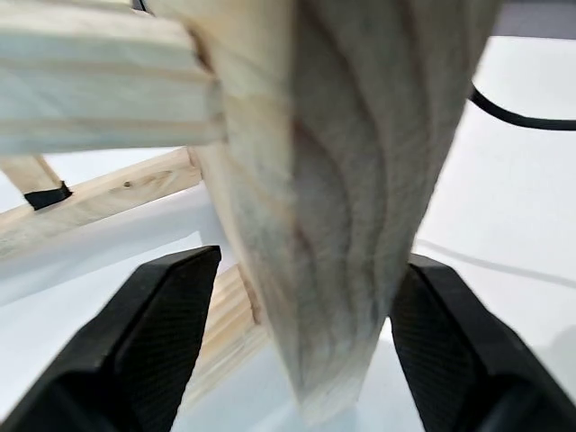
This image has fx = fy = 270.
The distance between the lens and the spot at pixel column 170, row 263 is 74 mm.
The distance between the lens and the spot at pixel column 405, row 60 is 39 mm.
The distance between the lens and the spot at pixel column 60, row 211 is 219 mm.
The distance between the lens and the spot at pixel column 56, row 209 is 217 mm.
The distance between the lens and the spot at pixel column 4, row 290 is 201 mm.
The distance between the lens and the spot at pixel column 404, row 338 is 77 mm.
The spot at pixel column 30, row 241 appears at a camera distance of 220 mm.
